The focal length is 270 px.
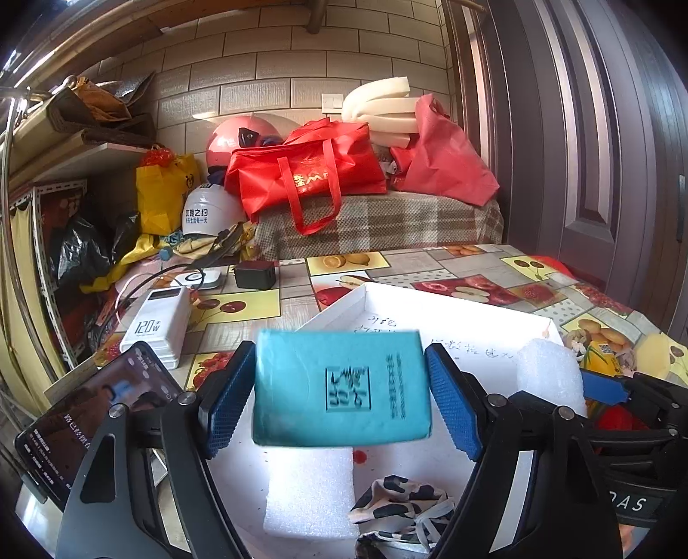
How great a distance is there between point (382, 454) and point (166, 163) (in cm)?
83.1

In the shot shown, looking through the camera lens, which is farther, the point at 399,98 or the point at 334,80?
the point at 334,80

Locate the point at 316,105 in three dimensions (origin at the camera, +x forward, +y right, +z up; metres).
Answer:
(0.824, -0.089, 0.653)

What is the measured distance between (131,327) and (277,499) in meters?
0.250

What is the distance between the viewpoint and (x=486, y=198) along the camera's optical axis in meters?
0.634

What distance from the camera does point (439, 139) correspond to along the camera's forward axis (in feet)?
2.047

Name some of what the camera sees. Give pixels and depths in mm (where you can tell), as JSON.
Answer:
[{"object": "teal tissue pack", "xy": [340, 387], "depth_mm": 92}, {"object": "white tray", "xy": [473, 310], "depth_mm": 278}, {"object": "phone", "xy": [90, 417]}, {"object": "white power bank", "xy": [159, 323], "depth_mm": 246}, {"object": "black-and-white patterned cloth", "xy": [400, 512]}, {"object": "black charger", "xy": [256, 275], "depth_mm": 422}]

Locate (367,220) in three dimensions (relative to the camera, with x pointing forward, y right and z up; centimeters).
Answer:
(67.1, 7.0, 15.9)

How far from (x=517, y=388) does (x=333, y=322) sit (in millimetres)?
204

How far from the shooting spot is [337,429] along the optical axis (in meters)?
0.084

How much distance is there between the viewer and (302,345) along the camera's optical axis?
10.0 centimetres

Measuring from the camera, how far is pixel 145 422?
6.1 cm

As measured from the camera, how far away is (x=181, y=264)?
617 mm

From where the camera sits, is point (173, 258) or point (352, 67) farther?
point (352, 67)

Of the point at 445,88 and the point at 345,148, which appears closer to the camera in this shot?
the point at 345,148

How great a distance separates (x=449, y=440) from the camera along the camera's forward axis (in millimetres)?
157

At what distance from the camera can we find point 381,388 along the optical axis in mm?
94

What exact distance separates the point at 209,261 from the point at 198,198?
21.1cm
